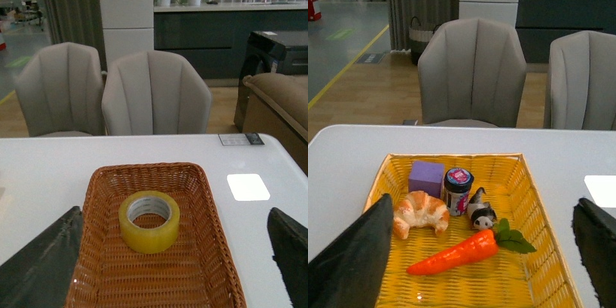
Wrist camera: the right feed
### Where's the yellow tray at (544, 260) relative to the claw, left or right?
Right.

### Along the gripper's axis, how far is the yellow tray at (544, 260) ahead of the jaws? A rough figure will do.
21 centimeters.

